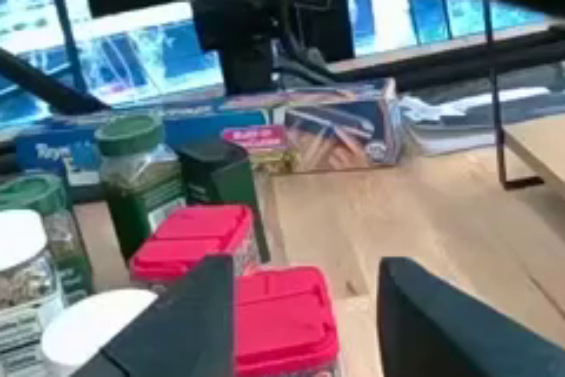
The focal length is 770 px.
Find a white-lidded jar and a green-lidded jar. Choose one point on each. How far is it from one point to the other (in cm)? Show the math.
White-lidded jar: pixel (1, 250), depth ≈ 34.3 cm
Green-lidded jar: pixel (137, 168), depth ≈ 46.7 cm
Gap across the image ≈ 5.7 cm
Depth gap = 46.7 - 34.3 = 12.4 cm
Straight-line distance = √(gap across the image² + depth gap²) = √(5.7² + 12.4²) = 13.6 cm
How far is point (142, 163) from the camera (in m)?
0.468
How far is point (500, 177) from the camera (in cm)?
53.6
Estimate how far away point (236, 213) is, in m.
0.386
